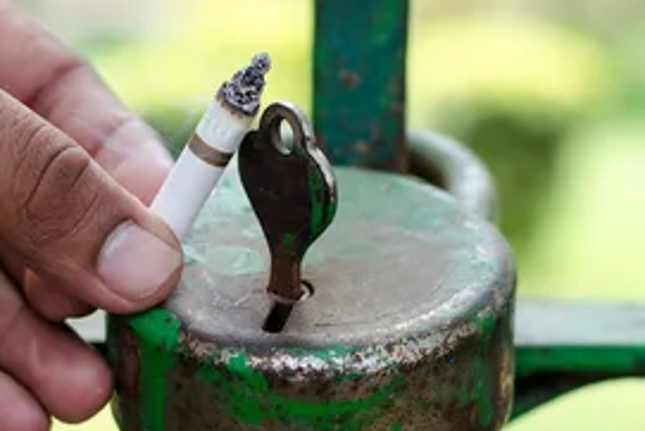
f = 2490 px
* **the key at pixel x=286, y=198_width (mm):** 15
* **the cigarette - width (mm):** 8
